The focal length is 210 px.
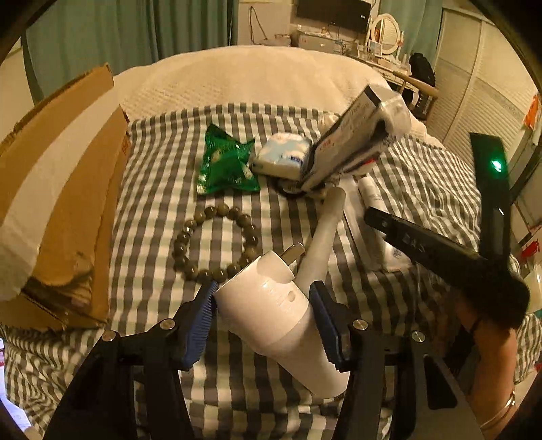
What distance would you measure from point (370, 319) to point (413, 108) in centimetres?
210.0

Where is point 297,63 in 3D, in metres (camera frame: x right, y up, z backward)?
(0.076, 0.378, -0.350)

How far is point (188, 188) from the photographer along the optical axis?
20.3 centimetres

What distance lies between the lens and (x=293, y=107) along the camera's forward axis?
0.898 ft

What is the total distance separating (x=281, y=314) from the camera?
9.5 centimetres

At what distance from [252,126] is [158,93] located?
214 mm

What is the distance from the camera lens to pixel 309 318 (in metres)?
0.099

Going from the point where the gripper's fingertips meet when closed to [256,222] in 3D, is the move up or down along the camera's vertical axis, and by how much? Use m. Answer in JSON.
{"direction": "up", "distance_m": 0.043}

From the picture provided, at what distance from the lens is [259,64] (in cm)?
32.4

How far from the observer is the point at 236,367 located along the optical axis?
12.0 cm

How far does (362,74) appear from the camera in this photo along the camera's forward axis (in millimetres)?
381

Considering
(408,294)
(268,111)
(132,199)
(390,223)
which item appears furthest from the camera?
(268,111)

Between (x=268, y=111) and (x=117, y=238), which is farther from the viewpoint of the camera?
(x=268, y=111)

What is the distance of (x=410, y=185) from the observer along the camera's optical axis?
0.229 metres

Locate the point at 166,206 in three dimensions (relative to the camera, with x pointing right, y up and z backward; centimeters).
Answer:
(-9.4, 2.5, -18.7)

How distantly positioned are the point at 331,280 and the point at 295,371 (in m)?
0.080

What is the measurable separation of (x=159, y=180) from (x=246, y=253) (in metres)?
0.131

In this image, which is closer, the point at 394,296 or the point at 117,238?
the point at 394,296

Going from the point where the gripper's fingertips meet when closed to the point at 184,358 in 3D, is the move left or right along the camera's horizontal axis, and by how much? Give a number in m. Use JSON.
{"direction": "left", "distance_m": 0.028}

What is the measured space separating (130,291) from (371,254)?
0.210 m

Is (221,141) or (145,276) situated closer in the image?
(145,276)

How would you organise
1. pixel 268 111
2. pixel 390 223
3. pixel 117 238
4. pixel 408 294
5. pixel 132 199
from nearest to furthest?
pixel 390 223, pixel 408 294, pixel 117 238, pixel 132 199, pixel 268 111

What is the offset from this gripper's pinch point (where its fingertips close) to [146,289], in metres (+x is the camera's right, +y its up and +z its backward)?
(-0.091, -0.010, -0.010)

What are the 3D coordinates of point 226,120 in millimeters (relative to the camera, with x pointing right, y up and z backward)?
(-52, 157, -263)

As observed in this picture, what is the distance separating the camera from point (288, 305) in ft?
0.320

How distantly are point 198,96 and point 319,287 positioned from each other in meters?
0.343

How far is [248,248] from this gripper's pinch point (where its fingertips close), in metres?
0.048
